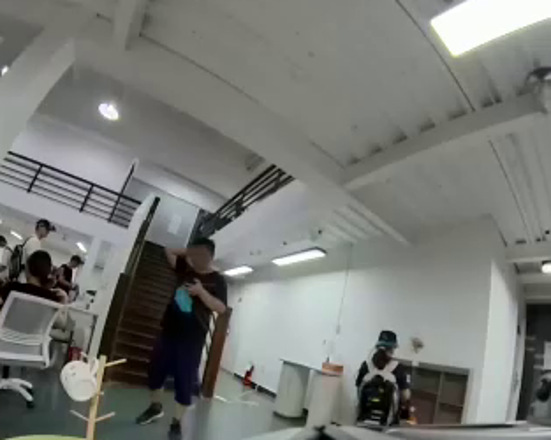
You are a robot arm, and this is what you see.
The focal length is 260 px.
Distance of the spot at pixel (x=477, y=106) from the lens, in m? -> 1.5 m.
How much distance separates the camera from the spot at pixel (x=95, y=435), in m? -> 1.3 m.
I want to know how far the spot at pixel (x=280, y=315) is from the spot at pixel (x=430, y=264). I need it in m. -> 2.7 m.
What's the camera-distance offset of the spot at pixel (x=430, y=264) beyond the spot at pixel (x=546, y=201), in m? -> 0.8 m.
the spot at pixel (x=280, y=315) further from lens than the spot at pixel (x=365, y=189)
Yes or no? -> Yes.
What's the depth to the spot at pixel (x=428, y=250), in m? -> 2.7 m.
how far between the spot at pixel (x=365, y=189) and the spot at pixel (x=546, y=201)
I need it in m. -> 1.7 m.
Roughly how far is the spot at pixel (x=428, y=250) from the spot at pixel (x=95, y=435) in the actual scene, in m? -> 3.5 m.
